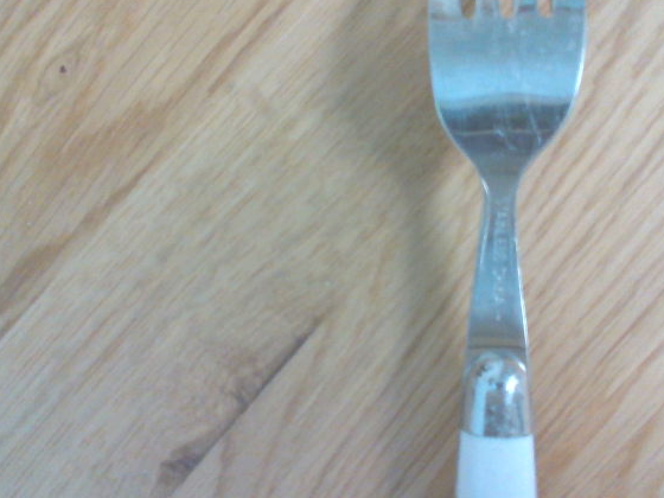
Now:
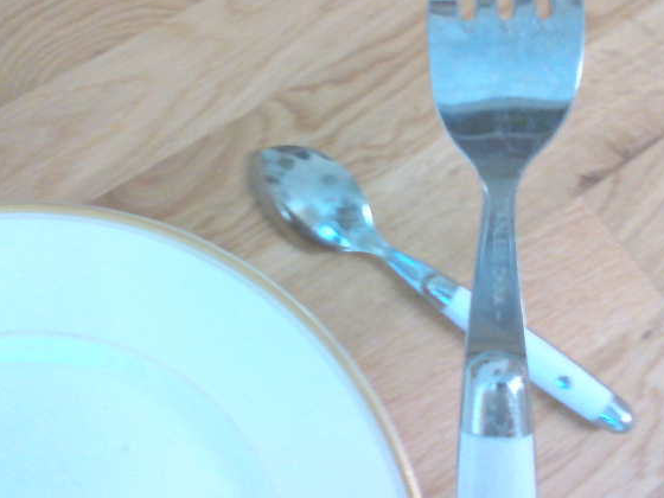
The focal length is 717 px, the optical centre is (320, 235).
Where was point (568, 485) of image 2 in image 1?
out of view
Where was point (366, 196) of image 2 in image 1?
out of view
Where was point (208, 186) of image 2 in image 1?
out of view
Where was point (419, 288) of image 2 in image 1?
out of view
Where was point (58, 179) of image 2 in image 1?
out of view
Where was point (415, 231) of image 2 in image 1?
out of view
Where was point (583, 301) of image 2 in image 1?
out of view
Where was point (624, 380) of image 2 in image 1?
out of view
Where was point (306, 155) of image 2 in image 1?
out of view
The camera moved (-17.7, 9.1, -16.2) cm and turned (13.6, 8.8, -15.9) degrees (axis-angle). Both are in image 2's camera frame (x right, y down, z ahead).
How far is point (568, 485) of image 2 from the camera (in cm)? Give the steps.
Same point in image 1: out of view, so can't triangulate
Depth by eye: about 25.7 cm
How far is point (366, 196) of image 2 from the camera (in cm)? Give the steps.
Same point in image 1: out of view, so can't triangulate
Depth by eye: about 28.0 cm
